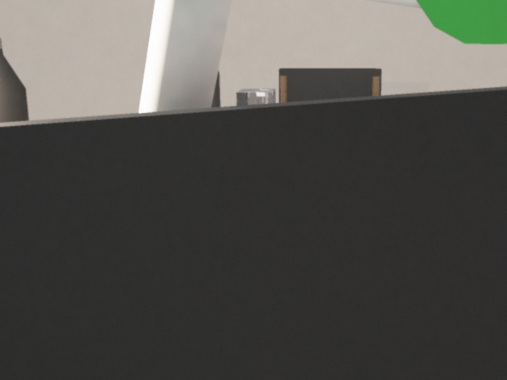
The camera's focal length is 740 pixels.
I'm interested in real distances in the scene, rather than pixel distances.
1. Please determine how far apart point [200, 81] and point [280, 61] are. Tell me briefly.
They're about 386.9 centimetres apart.
2. From where the camera stands, is point [223, 104] or point [200, 81] closer? Tell me briefly.
The nearer one is point [200, 81].
3. How far into the scene is point [223, 97], counting from the camera? Tell me briefly.
458.7 centimetres or so.
4. how far away is point [3, 103] from the camera in this shot
Tell me briefly.
It's roughly 110.4 centimetres from the lens.
5. From the camera's viewpoint, is point [55, 336] closer in than point [418, 1]?
Nope
6. What's the depth of point [280, 61] in this frame? Tell me briefly.
About 444.7 centimetres.
